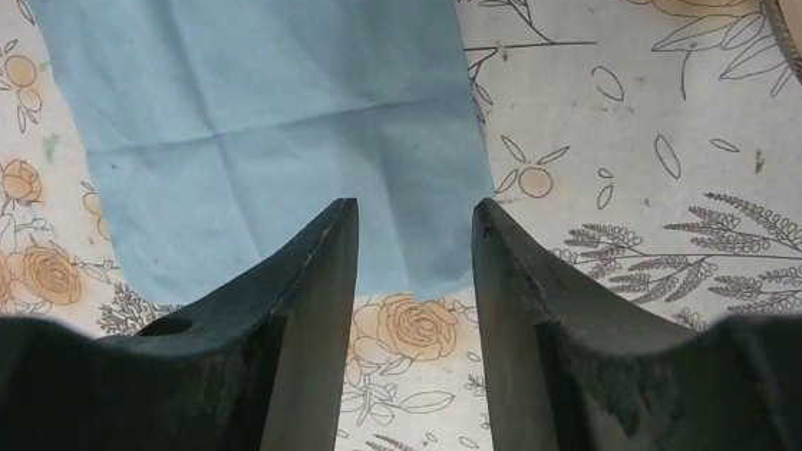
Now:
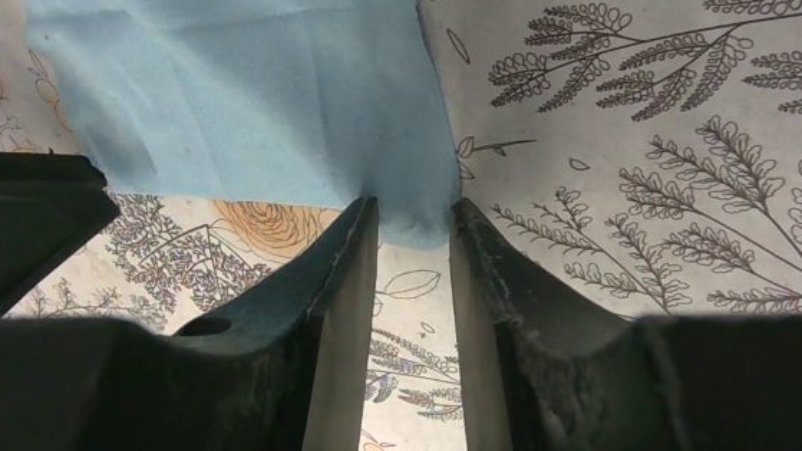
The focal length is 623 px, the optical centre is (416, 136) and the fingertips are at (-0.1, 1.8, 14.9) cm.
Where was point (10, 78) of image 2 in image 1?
[55, 186]
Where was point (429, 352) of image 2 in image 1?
out of view
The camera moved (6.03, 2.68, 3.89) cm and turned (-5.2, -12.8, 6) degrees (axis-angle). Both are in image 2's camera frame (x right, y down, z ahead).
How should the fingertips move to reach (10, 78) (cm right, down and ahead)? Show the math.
In image 1: (55, 186)
Lens distortion: small
Without the rotation = (55, 186) rotated by (5.2, 12.8, -6) degrees = (227, 154)
Parallax in x = 227 - 10 = 217 px
Pixels from centre = 227 - 416 = -189 px
Depth = (focal length · move right - pixels from centre · move ahead) / parallax = (623 · 6.03 - (-189) · 3.89) / 217 = (3756.69 - (-735.21)) / 217 = 4491.9 / 217 = 20.7 cm
Right of the camera ≈ -13.7 cm
Down from the camera ≈ -2.0 cm
Offset = (right, down, depth) - fingertips = (-13.7, -2.0, 20.7) - (-0.1, 1.8, 14.9) = (-13.6, -3.8, 5.8) cm
Between the fingers? no
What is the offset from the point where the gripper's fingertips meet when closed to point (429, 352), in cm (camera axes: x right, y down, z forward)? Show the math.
In image 1: out of view, so can't triangulate
Depth by eye ≈ 18.1 cm
Right of the camera = (x - centre x) · depth / focal length = (429 - 416) · 18.1 / 623 = 0.4 cm
Down from the camera = (y - centre y) · depth / focal length = (352 - 136) · 18.1 / 623 = 6.3 cm
Offset = (right, down, depth) - fingertips = (0.4, 6.3, 18.1) - (-0.1, 1.8, 14.9) = (0.5, 4.5, 3.2) cm
Between the fingers? no
